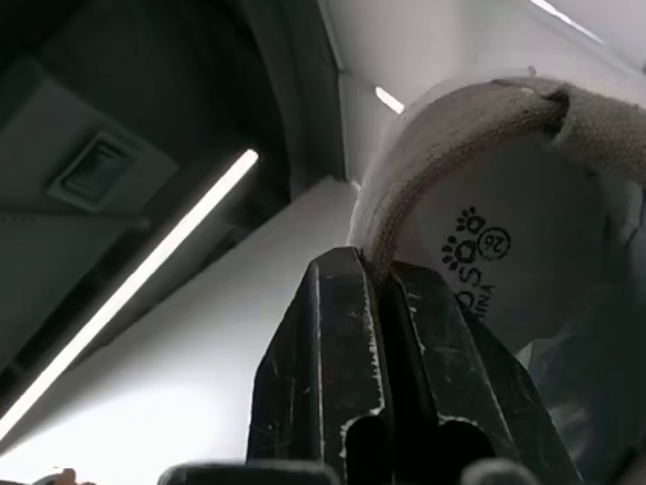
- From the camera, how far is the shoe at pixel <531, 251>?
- I'd estimate 0.120 m.
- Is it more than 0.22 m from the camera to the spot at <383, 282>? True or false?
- false
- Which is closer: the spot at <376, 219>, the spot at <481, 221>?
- The spot at <376, 219>, it seems.
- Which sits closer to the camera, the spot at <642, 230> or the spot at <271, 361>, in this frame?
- The spot at <271, 361> sits closer.
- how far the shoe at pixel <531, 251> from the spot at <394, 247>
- roughly 0.041 m
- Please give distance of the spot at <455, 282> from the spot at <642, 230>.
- About 0.035 m.
